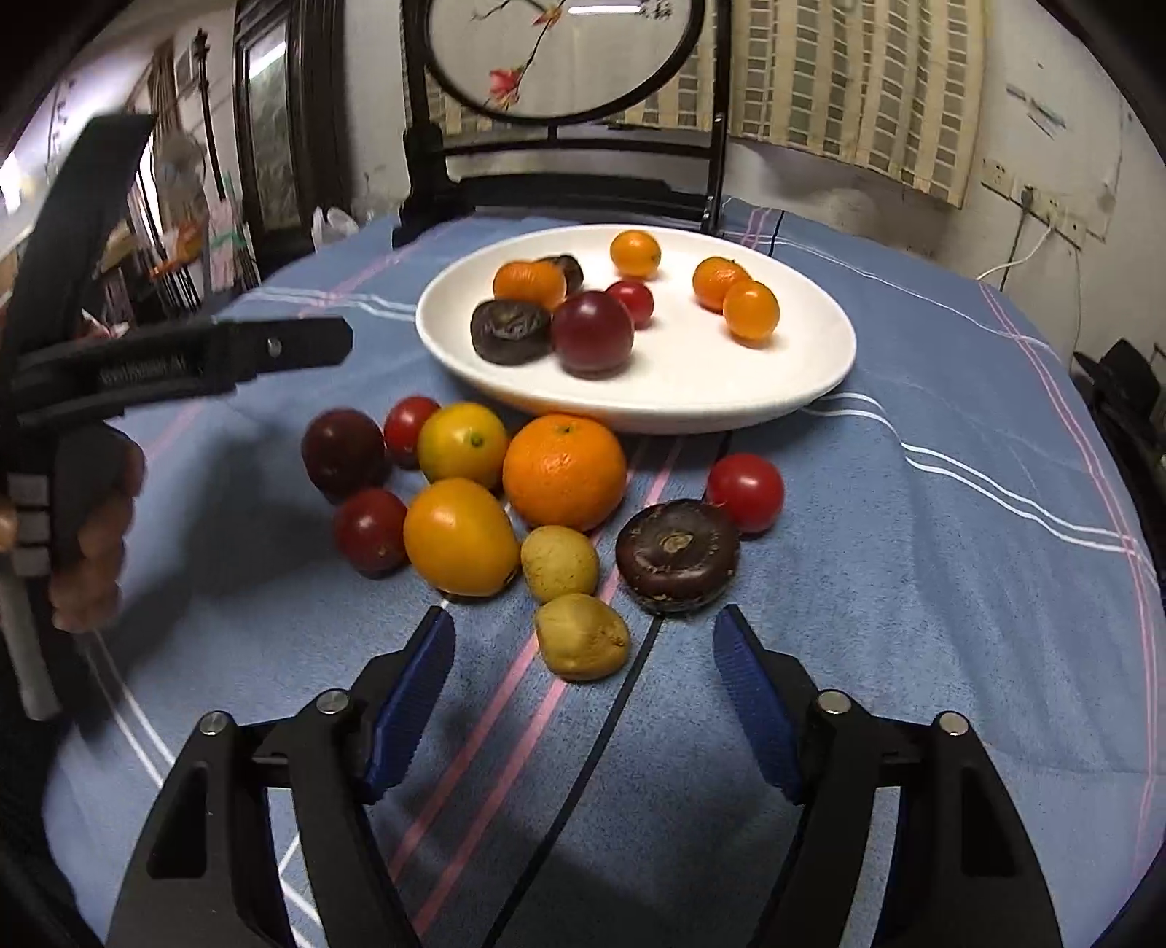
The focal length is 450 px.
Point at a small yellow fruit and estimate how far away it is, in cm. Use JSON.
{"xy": [581, 636], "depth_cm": 11.9}
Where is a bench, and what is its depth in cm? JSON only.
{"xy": [948, 584], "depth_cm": 14.4}
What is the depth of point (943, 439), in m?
0.20
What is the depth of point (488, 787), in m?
0.11
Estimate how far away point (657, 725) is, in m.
0.12
